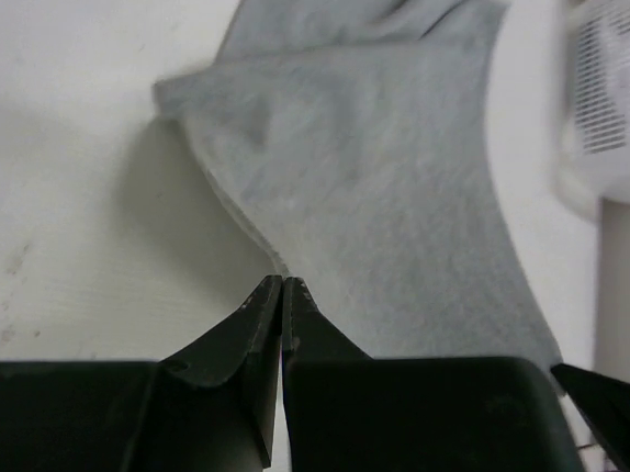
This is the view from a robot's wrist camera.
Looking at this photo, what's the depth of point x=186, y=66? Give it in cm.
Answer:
27.6 centimetres.
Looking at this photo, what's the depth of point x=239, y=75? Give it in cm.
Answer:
29.7 centimetres.
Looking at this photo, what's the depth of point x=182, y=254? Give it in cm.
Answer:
27.1 centimetres.
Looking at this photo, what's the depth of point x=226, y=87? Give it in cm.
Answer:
29.0 centimetres.
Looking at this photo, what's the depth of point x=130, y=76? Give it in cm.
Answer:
25.3 centimetres.
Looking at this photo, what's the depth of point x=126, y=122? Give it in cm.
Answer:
25.1 centimetres.
